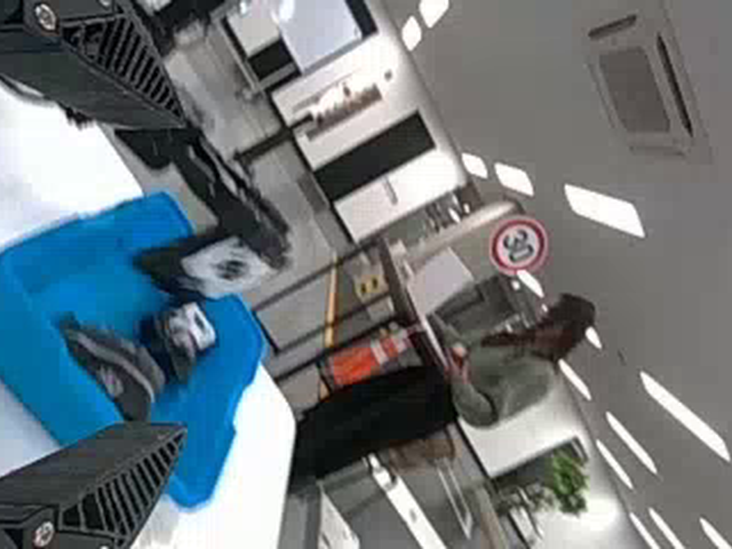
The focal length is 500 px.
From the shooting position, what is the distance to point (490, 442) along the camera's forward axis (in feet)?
25.442

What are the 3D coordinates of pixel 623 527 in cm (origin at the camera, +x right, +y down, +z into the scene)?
(365.0, 359.3, 698.1)

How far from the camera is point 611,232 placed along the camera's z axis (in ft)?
13.831

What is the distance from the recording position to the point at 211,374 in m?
0.571

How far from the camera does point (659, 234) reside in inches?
138.91

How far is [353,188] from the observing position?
7.110m

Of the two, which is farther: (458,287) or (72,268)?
(458,287)

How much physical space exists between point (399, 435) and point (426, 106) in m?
5.825

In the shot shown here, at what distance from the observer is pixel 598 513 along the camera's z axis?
7.098 meters

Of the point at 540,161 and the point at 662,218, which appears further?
the point at 540,161

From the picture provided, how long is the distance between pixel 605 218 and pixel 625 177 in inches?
25.90

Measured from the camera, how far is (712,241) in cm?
300.5

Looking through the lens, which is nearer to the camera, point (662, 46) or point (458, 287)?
point (458, 287)

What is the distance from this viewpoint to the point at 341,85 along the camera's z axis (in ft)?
21.447

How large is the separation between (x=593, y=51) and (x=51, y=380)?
3.592 metres

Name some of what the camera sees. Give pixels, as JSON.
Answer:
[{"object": "white-labelled black packet", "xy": [220, 266]}]

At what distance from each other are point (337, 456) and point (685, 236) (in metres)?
2.761

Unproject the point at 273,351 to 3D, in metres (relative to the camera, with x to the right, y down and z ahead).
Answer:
(-0.582, 0.482, 3.124)
